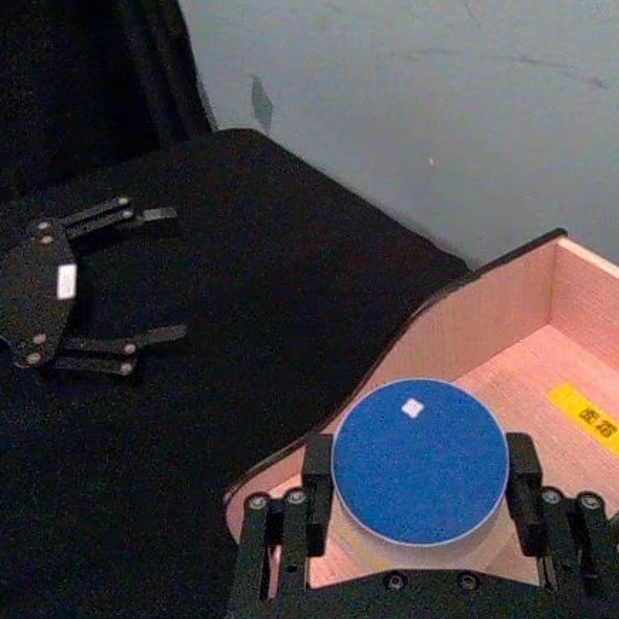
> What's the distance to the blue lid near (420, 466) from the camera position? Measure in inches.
approximately 5.8 in
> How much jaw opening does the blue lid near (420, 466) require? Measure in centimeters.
approximately 4.7 cm
